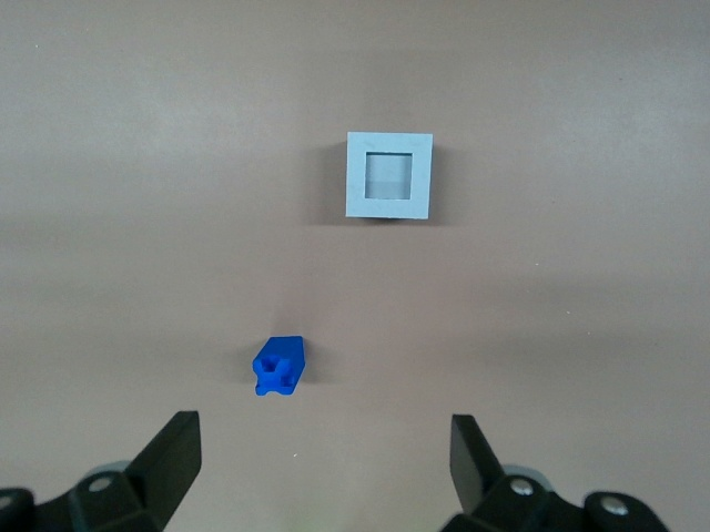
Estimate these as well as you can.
The spot at (366, 341) — depth in inches?
=> 22.7 inches.
Give me the range from the camera to the spot at (445, 334). Measure in inches.
=> 22.5 inches.
Out of the spot at (90, 459) and the spot at (34, 132), which one is the farther away?
=> The spot at (90, 459).
How far does the spot at (239, 261) lie from the point of view of this shot in inches?
=> 22.1 inches.
What's the distance from my viewpoint to the spot at (315, 288) in inches?
=> 22.3 inches.
